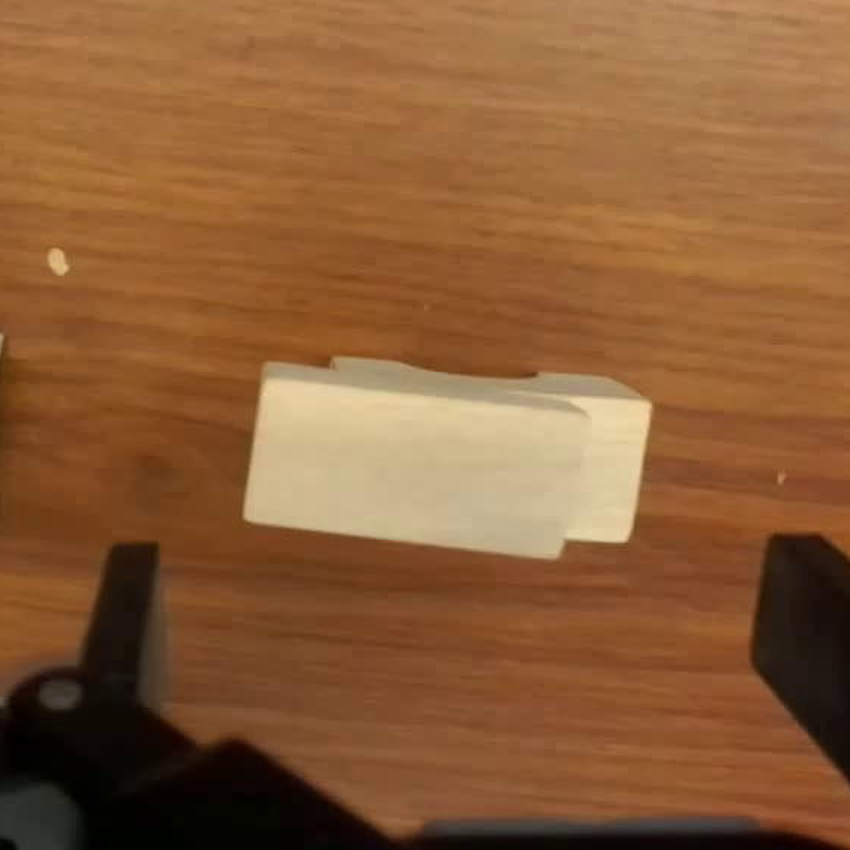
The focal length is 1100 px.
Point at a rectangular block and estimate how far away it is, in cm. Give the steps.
Location: (396, 457)
Edges: (255, 439), (579, 480)
Span in the image = sqrt((579 - 255)**2 + (480 - 439)**2) = 327 px
Physical span ~ 6.0 cm
Distance = focal length * physical span / span in the image = 1100 * 6.0 / 327 = 20.2 cm
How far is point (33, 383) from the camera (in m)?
0.247
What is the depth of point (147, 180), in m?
0.235
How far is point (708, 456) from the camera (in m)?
0.250
